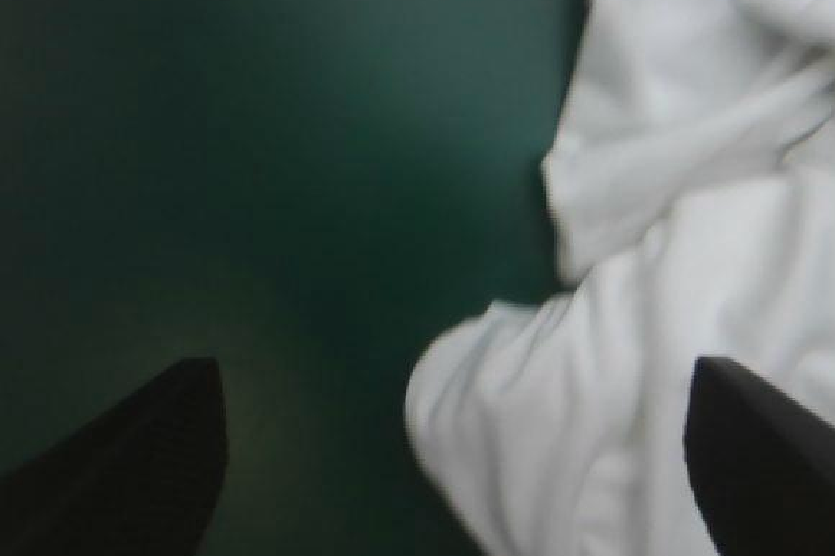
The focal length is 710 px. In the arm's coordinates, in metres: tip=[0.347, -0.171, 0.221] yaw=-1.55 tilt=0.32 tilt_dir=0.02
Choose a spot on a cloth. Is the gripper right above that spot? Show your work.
Cloth: at (734, 160)
Spot straight below the gripper: (459, 291)
Gap right in the image ≈ 0.098 m
Gap up in the image ≈ 0.044 m
Image right, in the arm's axes = (cos(yaw), sin(yaw)) = (cos(-1.55), sin(-1.55)) = (0.021, -1.000)
Image up, in the arm's axes = (-sin(yaw), cos(yaw)) = (1.000, 0.021)
Move = gap right · image right + gap up · image up = 0.098 · (0.021, -1.000) + 0.044 · (1.000, 0.021) = (0.046, -0.097) m
New position = tip + move = (0.347, -0.171) + (0.046, -0.097) = (0.393, -0.268) m
Length of the move = √(0.046² + (-0.097)²) = 0.107 m
Lined up (within 0.02 m)? 0.107 ≥ 0.02, so no
